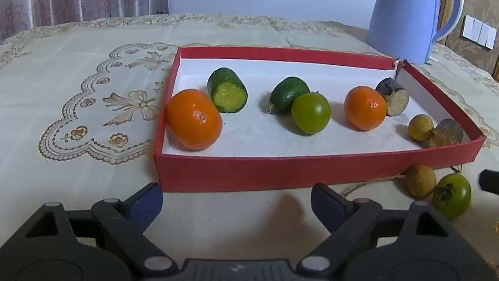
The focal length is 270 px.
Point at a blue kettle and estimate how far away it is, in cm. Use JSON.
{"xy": [402, 29], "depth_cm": 44.5}
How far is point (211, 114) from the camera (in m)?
0.190
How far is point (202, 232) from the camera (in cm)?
14.5
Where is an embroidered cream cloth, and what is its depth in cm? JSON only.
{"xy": [57, 109], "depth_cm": 23.8}
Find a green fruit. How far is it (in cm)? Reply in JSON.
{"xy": [310, 109], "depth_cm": 21.6}
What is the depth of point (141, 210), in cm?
10.9
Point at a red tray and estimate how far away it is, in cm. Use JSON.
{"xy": [362, 156], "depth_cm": 16.3}
